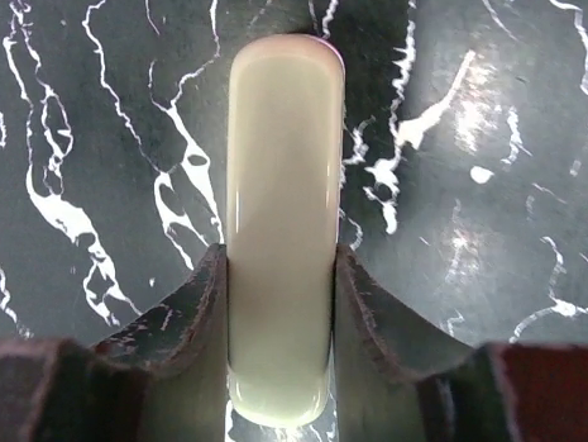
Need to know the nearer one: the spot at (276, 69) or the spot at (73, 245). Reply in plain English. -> Of the spot at (276, 69) and the spot at (73, 245), the lower depth value goes to the spot at (276, 69).
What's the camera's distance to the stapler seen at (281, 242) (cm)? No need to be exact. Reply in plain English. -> From the lens, the stapler seen at (281, 242) is about 12 centimeters away.
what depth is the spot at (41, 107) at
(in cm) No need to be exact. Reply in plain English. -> The image puts the spot at (41, 107) at a depth of 18 centimeters.
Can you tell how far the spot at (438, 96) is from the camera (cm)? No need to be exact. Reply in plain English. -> The image puts the spot at (438, 96) at a depth of 15 centimeters.
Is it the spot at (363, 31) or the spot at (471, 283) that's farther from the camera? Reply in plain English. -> Out of the spot at (363, 31) and the spot at (471, 283), the one further from the camera is the spot at (471, 283).
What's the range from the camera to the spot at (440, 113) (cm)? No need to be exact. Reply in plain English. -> The distance from the camera to the spot at (440, 113) comes out to 16 centimeters.
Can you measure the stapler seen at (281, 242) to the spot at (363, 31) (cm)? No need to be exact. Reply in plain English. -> Measured point to point, the stapler seen at (281, 242) and the spot at (363, 31) are 7 centimeters apart.
